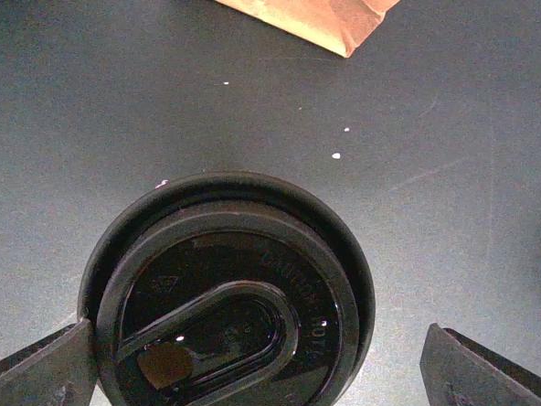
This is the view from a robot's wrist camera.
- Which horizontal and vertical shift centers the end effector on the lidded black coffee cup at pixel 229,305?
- left by 9 millimeters / up by 7 millimeters
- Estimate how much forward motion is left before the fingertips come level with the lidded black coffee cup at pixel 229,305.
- 7 millimeters
